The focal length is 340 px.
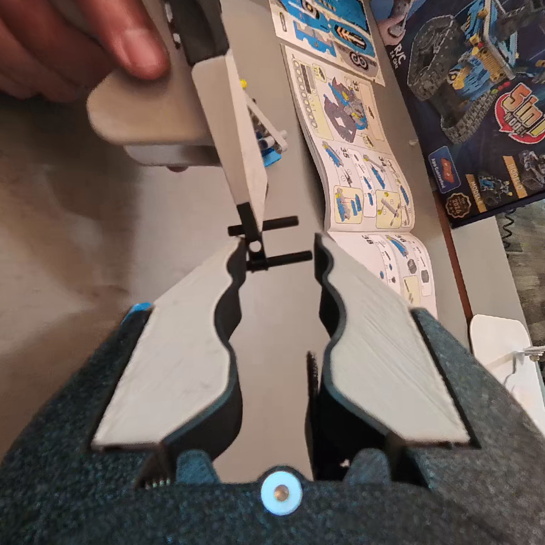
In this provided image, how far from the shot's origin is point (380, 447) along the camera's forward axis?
0.064 m

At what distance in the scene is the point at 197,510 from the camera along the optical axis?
1.96 inches

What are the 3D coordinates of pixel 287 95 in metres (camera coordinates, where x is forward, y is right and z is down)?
(0.309, 0.014, -0.160)

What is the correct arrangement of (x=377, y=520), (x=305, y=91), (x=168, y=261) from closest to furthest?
(x=377, y=520)
(x=168, y=261)
(x=305, y=91)

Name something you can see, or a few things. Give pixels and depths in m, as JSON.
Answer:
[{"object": "open instruction booklet", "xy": [358, 149], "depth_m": 0.336}]

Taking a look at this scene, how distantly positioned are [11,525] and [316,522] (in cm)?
4.6

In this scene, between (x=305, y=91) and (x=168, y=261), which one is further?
(x=305, y=91)

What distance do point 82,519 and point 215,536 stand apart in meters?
0.022

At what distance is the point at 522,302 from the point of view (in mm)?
2274

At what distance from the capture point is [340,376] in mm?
74

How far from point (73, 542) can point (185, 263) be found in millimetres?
173

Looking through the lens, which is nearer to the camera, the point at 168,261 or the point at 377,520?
the point at 377,520

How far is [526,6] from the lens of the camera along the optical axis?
316mm

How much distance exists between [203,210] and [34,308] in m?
0.109

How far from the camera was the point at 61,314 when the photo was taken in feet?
0.559

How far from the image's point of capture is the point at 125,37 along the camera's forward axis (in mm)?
117

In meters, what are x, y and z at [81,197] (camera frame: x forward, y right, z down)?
(0.189, -0.102, -0.041)

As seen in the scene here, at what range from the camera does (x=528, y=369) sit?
44.0cm
